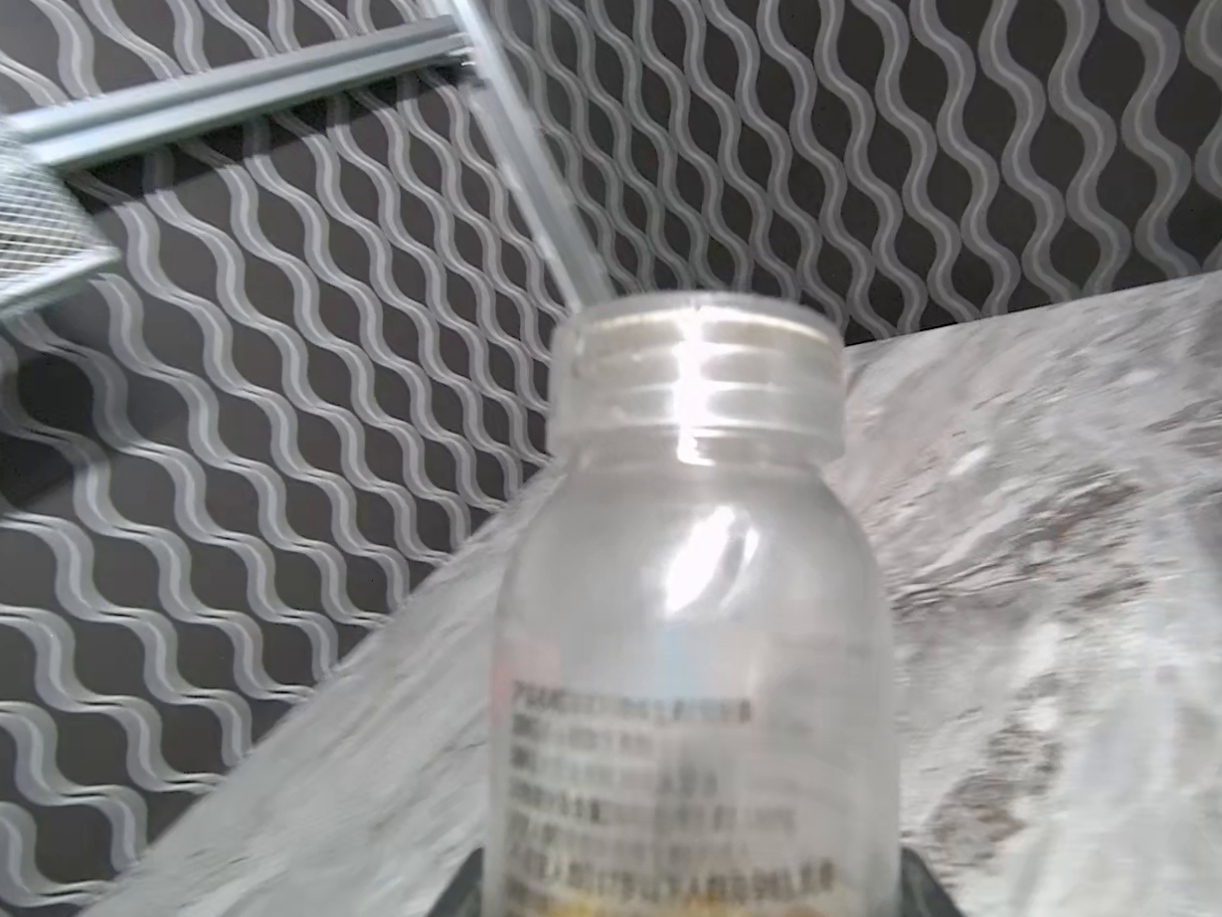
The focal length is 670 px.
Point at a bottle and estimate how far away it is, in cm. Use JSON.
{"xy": [689, 890], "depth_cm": 6.2}
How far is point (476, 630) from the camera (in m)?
0.505
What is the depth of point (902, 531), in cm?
38.6
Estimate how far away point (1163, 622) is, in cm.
26.9
